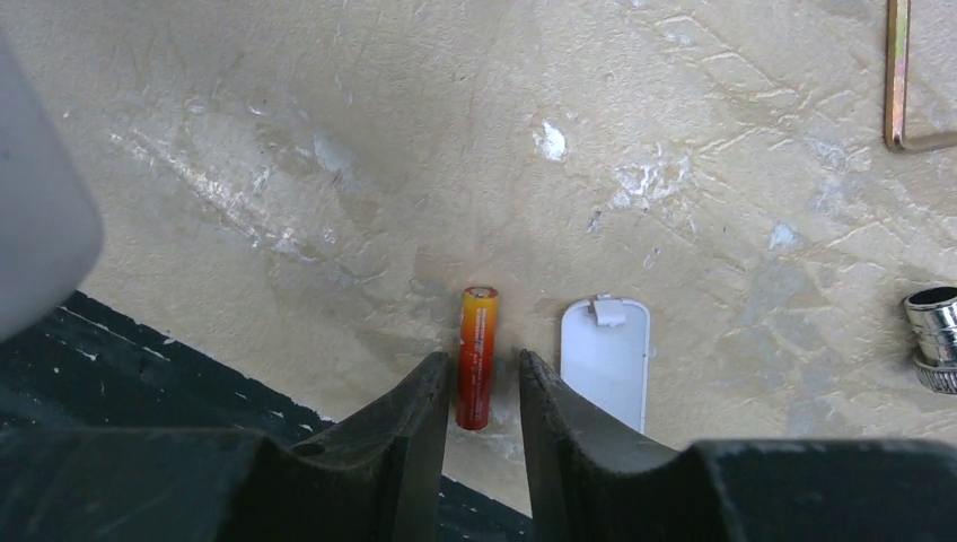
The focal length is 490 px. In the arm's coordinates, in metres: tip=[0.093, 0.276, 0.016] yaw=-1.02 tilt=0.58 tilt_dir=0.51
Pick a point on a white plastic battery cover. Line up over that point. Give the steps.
White plastic battery cover: pixel (606, 322)
Spot straight below the gripper: (481, 364)
Gap right in the picture ~ 0.037 m
Gap up in the picture ~ 0.014 m
Picture right, in the arm's axes = (cos(yaw), sin(yaw)) = (cos(-1.02), sin(-1.02)) = (0.523, -0.852)
Picture up, in the arm's axes = (-sin(yaw), cos(yaw)) = (0.852, 0.523)
Move = gap right * picture right + gap up * picture up = 0.037 * (0.523, -0.852) + 0.014 * (0.852, 0.523) = (0.031, -0.024) m
Target = tip + move = (0.093, 0.276) + (0.031, -0.024) = (0.124, 0.252) m
Distance to move = sqrt(0.031**2 + (-0.024)**2) = 0.039 m
Lined up already (within 0.02 m)? 0.039 >= 0.02, so no
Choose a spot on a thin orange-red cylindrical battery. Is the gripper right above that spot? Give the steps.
Thin orange-red cylindrical battery: pixel (480, 299)
Spot straight below the gripper: (481, 364)
Gap right in the picture ~ 0.000 m
Gap up in the picture ~ 0.020 m
Picture right, in the arm's axes = (cos(yaw), sin(yaw)) = (cos(-1.02), sin(-1.02)) = (0.523, -0.852)
Picture up, in the arm's axes = (-sin(yaw), cos(yaw)) = (0.852, 0.523)
Move = gap right * picture right + gap up * picture up = 0.000 * (0.523, -0.852) + 0.020 * (0.852, 0.523) = (0.017, 0.010) m
Target = tip + move = (0.093, 0.276) + (0.017, 0.010) = (0.110, 0.286) m
Distance to move = sqrt(0.017**2 + 0.010**2) = 0.01972 m
Lined up (within 0.02 m)? 0.01972 < 0.02, so yes
